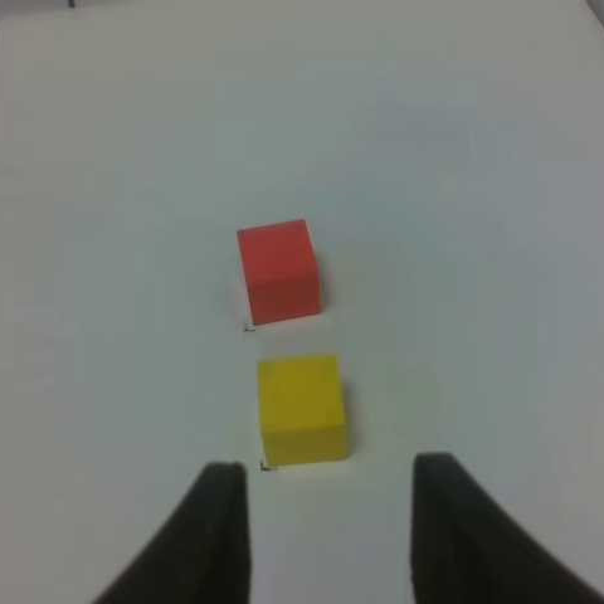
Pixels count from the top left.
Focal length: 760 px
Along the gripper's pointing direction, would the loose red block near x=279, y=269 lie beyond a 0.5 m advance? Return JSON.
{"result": false}
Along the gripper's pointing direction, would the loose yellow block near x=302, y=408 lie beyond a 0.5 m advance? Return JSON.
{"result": false}
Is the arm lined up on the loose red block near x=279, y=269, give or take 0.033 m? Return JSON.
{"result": false}
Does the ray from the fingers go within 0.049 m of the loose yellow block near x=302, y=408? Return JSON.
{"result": false}
